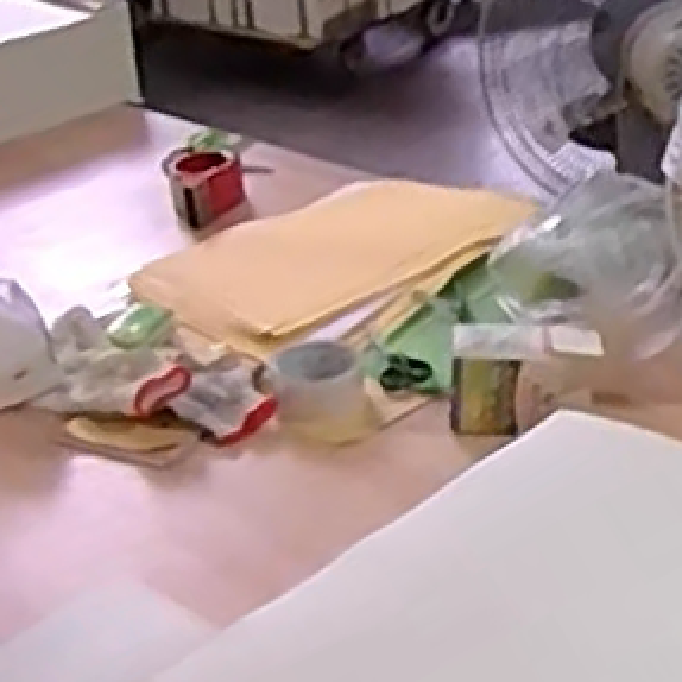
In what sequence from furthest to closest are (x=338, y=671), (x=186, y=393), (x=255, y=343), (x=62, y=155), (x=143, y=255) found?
(x=62, y=155), (x=143, y=255), (x=255, y=343), (x=186, y=393), (x=338, y=671)

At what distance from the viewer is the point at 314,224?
1649mm

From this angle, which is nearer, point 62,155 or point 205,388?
point 205,388

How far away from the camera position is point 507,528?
0.474 m

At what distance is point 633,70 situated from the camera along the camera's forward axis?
1.608m

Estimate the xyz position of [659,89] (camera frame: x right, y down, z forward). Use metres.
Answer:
(0.359, -0.284, 1.593)

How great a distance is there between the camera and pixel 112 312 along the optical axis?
1.528 m

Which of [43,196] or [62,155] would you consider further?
[62,155]

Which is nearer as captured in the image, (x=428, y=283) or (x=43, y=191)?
(x=428, y=283)

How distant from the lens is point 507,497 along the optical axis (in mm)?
487

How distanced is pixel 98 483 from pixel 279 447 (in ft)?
0.551

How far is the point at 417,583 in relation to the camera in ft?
1.540

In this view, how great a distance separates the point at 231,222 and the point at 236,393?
0.498 metres

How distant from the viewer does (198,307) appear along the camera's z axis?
4.896 ft

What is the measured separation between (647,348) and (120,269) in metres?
0.635

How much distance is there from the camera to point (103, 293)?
5.097ft

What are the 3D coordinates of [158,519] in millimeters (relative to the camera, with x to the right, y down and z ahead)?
(-166, 162, 1261)

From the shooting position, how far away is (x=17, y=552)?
1245 mm

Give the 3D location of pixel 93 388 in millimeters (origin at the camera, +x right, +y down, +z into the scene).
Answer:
(-239, 46, 1347)

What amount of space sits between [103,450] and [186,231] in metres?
0.508

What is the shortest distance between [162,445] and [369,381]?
0.203 metres

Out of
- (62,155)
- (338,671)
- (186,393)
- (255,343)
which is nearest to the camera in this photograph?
(338,671)

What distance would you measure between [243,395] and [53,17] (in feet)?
3.440
